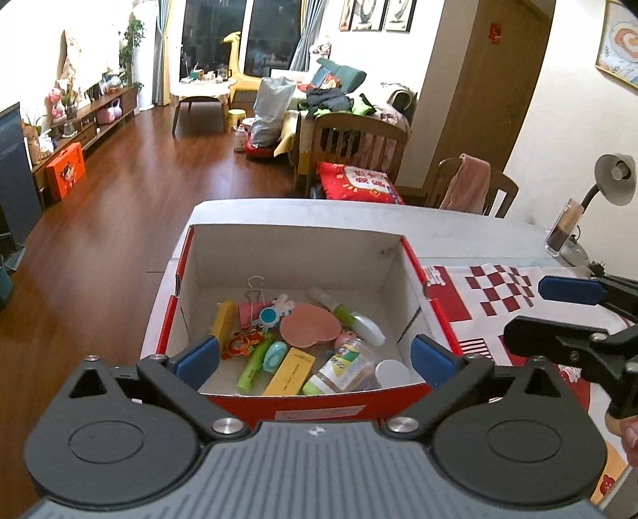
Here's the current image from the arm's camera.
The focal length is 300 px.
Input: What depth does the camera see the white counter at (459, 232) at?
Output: Roughly 64.8 cm from the viewpoint.
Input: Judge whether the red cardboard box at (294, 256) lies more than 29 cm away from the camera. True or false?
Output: True
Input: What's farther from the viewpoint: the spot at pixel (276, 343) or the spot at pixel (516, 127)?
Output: It's the spot at pixel (516, 127).
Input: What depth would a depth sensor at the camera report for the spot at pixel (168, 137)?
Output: The camera is 268.6 cm from the spot at pixel (168, 137).
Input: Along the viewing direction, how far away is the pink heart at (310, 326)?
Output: Roughly 35.9 cm.
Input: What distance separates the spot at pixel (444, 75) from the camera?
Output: Approximately 172.5 cm.
